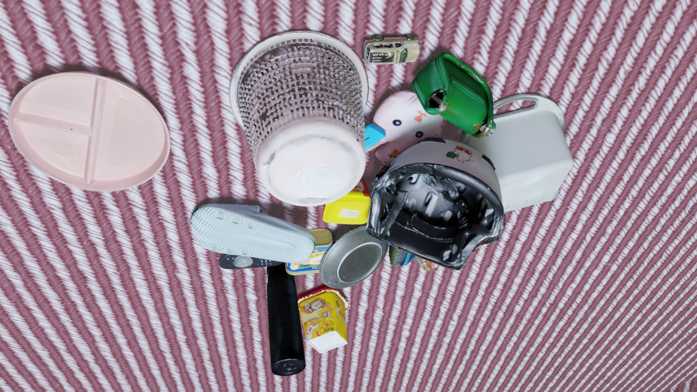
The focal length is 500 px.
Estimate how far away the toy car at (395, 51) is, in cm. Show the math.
Edges: (362, 49), (420, 48)
Real span parallel to the image plane ≈ 8.8 cm
Span in pixels = √((420 − 362)² + (49 − 48)²) = 58 px
Distance = focal length × real span / span in pixels = 500 × 8.8 / 58 = 75.9 cm
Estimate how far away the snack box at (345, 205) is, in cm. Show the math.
Edges: (324, 205), (370, 205)
Real span parallel to the image plane ≈ 8.6 cm
Span in pixels = 370 − 324 = 46 px
Distance = focal length × real span / span in pixels = 500 × 8.6 / 46 = 93.5 cm
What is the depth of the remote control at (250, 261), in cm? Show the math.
Edges: (219, 259), (281, 263)
Real span parallel to the image plane ≈ 13.3 cm
Span in pixels = √((281 − 219)² + (263 − 259)²) = 62 px
Distance = focal length × real span / span in pixels = 500 × 13.3 / 62 = 107.3 cm
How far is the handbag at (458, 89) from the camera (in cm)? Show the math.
Edges: (417, 73), (495, 127)
Real span parallel to the image plane ≈ 15.2 cm
Span in pixels = √((495 − 417)² + (127 − 73)²) = 95 px
Distance = focal length × real span / span in pixels = 500 × 15.2 / 95 = 80.0 cm
